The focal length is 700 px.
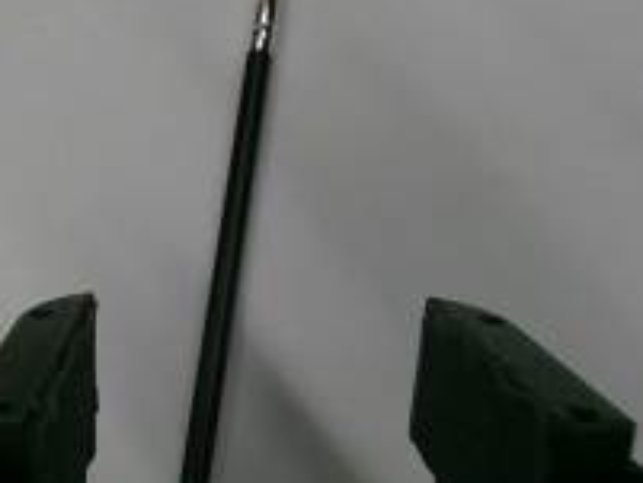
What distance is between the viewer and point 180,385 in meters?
0.143

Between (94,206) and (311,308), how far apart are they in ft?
0.178

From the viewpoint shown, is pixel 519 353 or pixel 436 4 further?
pixel 436 4

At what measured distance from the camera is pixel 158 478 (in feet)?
0.450

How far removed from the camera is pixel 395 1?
175 mm

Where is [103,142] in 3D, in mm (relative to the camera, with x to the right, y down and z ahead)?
(-51, -23, 159)

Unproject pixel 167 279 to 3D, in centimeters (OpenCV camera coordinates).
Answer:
(-3.4, 0.8, 15.0)

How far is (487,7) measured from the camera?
0.579 ft

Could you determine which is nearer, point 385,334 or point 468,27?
point 385,334

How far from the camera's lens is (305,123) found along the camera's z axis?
164 mm

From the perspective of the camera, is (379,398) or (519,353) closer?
(519,353)

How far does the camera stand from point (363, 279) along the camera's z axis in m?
0.154

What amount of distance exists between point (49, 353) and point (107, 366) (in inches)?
2.71

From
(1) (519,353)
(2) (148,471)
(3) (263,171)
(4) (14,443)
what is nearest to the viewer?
(4) (14,443)

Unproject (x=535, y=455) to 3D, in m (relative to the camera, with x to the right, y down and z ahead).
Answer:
(0.021, 0.022, 0.075)

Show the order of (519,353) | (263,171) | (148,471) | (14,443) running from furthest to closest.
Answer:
(263,171), (148,471), (519,353), (14,443)

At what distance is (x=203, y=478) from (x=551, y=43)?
12.5 centimetres

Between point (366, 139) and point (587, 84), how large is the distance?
51mm

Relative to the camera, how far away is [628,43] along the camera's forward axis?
6.93 inches

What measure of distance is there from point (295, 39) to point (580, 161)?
0.069 m

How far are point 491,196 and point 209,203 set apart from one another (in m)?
0.061

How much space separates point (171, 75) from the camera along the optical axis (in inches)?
6.49

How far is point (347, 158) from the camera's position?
16.2cm
